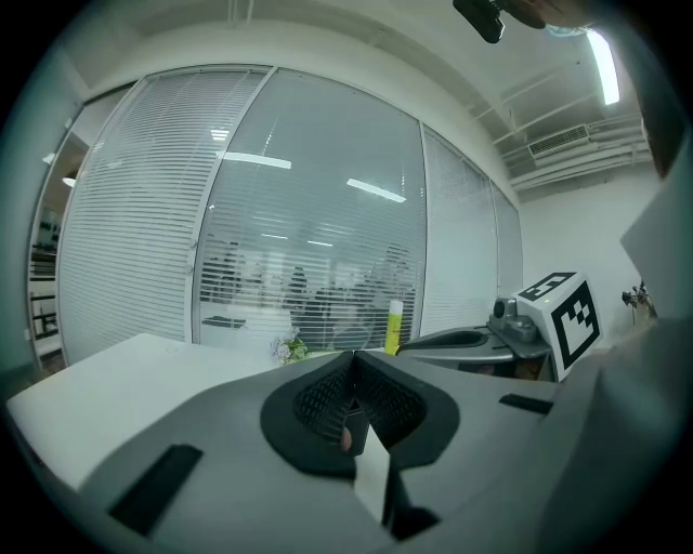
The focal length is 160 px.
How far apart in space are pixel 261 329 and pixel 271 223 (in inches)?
15.97

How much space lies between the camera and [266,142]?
555mm

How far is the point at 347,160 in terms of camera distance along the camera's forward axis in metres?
0.695

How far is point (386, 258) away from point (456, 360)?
26.42 inches

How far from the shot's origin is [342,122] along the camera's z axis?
0.688 m

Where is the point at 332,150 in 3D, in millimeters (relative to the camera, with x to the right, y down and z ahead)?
(-71, -593, 670)

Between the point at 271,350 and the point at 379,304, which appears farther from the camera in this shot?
the point at 379,304

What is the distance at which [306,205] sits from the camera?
0.628 meters

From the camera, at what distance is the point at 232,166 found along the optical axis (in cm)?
50.6

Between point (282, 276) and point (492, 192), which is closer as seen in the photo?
point (282, 276)

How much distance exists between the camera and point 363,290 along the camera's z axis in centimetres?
71.6

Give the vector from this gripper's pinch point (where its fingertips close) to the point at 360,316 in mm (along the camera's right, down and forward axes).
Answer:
(46, 132, 599)

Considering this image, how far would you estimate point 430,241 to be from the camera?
873 millimetres

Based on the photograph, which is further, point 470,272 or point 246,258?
point 470,272

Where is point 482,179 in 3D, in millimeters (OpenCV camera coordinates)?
(1367, -976, 1238)

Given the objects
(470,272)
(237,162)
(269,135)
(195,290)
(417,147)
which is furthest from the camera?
(470,272)

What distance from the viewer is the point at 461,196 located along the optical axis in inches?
41.02

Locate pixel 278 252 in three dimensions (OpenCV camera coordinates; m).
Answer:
(-0.261, -0.084, 0.589)

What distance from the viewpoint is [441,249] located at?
912 mm

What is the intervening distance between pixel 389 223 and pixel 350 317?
48.6cm

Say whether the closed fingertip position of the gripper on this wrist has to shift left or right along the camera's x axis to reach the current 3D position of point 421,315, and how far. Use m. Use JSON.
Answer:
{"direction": "right", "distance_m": 0.400}

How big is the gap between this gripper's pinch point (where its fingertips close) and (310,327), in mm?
564

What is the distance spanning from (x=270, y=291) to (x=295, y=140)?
68.2 centimetres

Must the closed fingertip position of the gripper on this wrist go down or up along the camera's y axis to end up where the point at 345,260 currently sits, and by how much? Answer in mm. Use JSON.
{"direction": "up", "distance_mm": 115}

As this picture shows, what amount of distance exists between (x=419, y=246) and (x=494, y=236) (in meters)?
1.115

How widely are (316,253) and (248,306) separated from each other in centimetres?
33.1

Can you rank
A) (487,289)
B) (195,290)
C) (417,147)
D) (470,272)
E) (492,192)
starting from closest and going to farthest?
(195,290) → (417,147) → (470,272) → (487,289) → (492,192)
